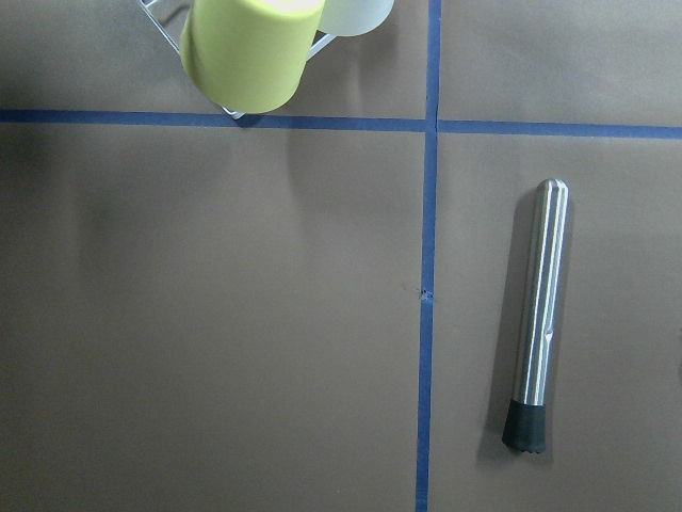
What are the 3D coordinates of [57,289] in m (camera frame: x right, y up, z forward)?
(-0.221, -0.024, 0.384)

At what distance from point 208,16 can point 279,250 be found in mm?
184

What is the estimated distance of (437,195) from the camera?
0.389 m

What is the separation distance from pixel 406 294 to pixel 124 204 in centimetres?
23.1

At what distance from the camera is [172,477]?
39.0 centimetres

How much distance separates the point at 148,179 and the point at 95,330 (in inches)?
4.89

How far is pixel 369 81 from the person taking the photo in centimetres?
38.6

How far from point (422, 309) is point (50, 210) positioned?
0.982ft

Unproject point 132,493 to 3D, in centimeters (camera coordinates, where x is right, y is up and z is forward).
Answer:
(-16.5, -18.5, 39.0)

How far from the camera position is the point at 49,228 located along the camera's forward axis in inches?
15.09

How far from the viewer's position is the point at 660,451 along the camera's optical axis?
39.8 centimetres

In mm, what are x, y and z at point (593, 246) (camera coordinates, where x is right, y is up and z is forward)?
(199, 9, 393)

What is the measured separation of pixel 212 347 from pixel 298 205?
0.426ft

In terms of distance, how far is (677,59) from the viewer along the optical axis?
15.36 inches

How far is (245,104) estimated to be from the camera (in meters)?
0.288

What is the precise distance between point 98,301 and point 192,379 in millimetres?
95

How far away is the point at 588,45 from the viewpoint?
389 mm

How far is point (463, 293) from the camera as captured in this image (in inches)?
15.41
